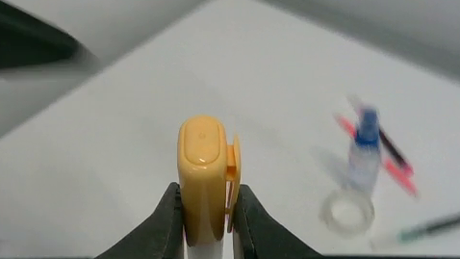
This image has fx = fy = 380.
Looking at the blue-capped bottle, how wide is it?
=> About 28 millimeters, judging by the image.
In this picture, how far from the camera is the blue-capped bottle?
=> I'd say 370 millimeters.
